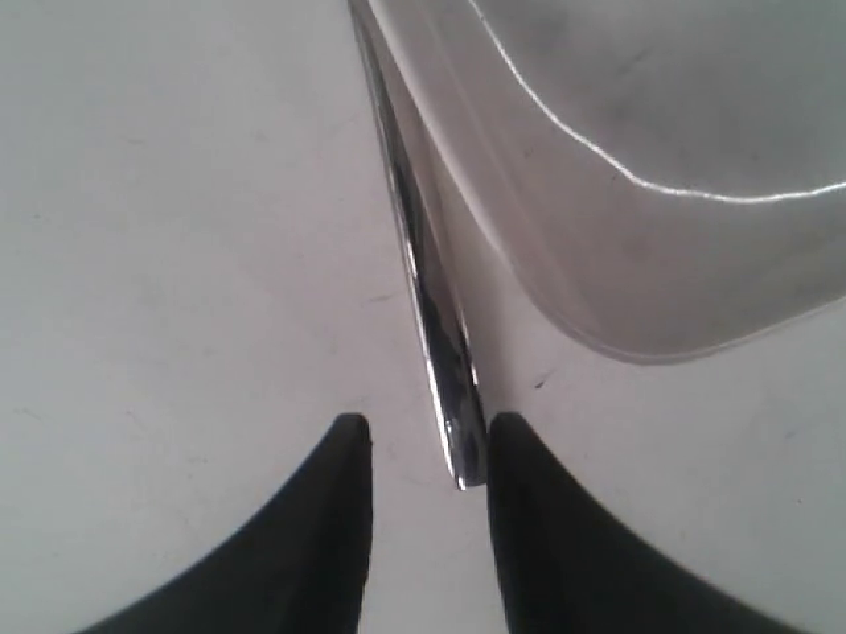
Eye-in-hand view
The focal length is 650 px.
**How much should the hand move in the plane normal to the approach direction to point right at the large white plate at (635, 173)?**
Right: 4.8cm; up: 4.3cm.

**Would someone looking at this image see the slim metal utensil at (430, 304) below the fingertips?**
No.

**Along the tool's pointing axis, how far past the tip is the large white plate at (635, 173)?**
5.0cm.

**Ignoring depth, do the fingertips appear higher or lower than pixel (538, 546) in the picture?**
Higher.

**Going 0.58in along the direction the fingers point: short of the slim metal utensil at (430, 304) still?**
Yes.

